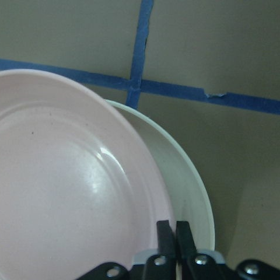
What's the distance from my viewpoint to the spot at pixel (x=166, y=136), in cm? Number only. 21.0
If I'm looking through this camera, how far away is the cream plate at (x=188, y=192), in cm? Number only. 20.5
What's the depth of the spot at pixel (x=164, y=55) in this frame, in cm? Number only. 20.5
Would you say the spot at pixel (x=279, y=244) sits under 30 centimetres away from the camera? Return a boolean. True
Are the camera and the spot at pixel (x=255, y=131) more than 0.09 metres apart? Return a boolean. True
